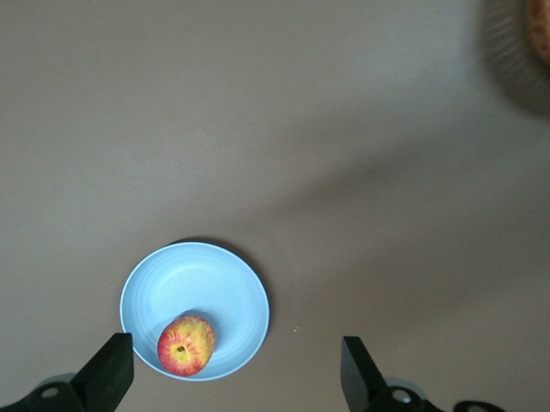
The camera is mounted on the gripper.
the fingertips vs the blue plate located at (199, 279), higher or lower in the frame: Lower
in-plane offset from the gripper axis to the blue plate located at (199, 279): Left 73 millimeters, down 41 millimeters
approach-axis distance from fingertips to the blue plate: 315 millimeters
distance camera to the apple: 440 millimeters
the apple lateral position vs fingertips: Left 81 millimeters
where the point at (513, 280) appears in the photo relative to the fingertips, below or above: Above
